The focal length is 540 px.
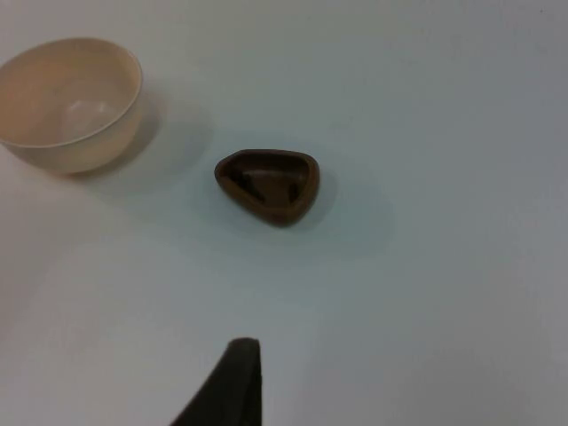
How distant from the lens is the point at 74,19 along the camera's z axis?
65.9 centimetres

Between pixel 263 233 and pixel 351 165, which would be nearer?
pixel 263 233

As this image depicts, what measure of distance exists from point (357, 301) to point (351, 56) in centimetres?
30.3

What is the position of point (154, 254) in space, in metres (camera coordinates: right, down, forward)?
(-0.108, 0.022, 0.456)

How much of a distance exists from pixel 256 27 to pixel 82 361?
0.422 meters

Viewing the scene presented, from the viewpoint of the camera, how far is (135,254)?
17.98 inches

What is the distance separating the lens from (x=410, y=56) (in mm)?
593

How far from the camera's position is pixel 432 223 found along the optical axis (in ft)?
1.516

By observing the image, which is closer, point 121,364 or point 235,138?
point 121,364

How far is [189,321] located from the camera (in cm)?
41.8

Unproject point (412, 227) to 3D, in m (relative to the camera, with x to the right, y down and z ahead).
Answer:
(0.110, -0.001, 0.460)

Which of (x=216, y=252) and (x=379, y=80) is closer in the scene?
(x=216, y=252)

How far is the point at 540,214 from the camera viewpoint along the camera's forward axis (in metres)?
0.462

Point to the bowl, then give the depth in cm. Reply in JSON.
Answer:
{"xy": [70, 102], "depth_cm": 55.0}

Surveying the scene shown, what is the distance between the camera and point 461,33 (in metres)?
0.613

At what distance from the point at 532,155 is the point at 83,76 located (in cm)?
43.9

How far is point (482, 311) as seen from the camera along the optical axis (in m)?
0.412

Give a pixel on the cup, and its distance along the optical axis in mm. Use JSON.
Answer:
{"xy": [269, 184], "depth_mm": 490}

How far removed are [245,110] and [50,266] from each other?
0.787 ft
